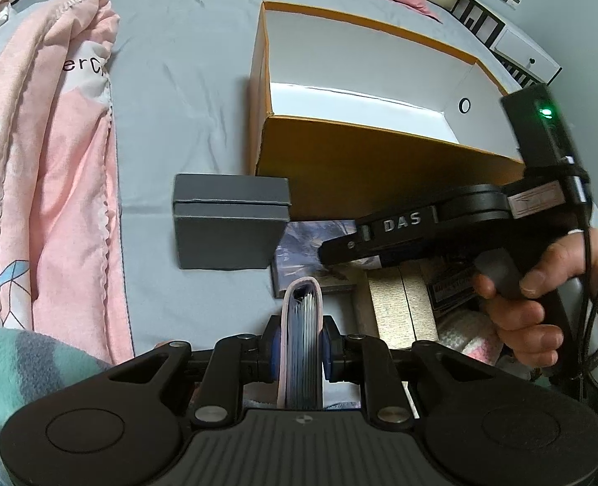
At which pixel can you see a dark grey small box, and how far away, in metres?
[228, 221], 0.185 metres

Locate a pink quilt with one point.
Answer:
[43,159]

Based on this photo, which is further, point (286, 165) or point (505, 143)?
point (505, 143)

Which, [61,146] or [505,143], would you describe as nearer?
[61,146]

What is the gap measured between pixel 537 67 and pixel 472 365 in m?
1.624

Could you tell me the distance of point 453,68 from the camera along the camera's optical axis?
1.125 feet

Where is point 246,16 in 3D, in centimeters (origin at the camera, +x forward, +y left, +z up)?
(46.5, 10.1, 42.8)

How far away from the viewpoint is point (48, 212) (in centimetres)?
19.1

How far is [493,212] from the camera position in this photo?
13.7cm

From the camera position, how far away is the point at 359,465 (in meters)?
0.045

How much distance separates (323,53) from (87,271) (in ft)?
1.096

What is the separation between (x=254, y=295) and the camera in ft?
0.774

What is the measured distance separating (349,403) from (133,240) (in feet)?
0.699

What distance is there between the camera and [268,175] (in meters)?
0.205

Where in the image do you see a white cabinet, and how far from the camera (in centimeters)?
(522, 47), 87.6 centimeters

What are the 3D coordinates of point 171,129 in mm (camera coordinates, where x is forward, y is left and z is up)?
(295, 135, 121)

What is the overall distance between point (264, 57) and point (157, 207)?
0.153 metres

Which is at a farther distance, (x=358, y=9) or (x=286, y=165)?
(x=358, y=9)

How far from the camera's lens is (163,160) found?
274 mm

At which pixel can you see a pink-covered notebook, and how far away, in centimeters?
(302, 329), 13.5 centimeters

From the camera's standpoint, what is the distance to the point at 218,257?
222 mm
